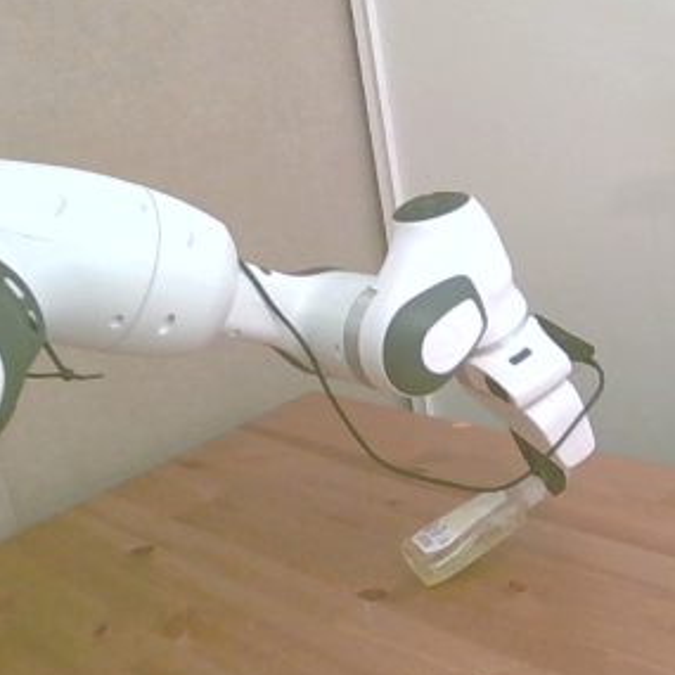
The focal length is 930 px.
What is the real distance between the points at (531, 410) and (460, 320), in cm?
11.3
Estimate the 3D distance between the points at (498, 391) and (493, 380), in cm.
1.3
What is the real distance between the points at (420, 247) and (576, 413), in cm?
20.2
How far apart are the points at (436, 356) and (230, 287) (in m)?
0.199
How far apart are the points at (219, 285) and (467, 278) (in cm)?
24.0
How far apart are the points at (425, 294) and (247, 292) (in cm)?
14.1
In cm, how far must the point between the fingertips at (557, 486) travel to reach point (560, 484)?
1.3
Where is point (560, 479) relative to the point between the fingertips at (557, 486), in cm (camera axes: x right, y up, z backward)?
0.1, 1.0, 1.5
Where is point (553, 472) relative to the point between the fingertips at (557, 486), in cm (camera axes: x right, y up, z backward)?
-0.8, 2.0, 2.7
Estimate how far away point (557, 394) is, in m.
0.805
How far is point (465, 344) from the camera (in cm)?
75.5
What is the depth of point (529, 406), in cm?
80.2
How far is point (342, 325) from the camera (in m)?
0.758
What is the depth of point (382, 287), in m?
0.753
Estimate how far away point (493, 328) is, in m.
0.808
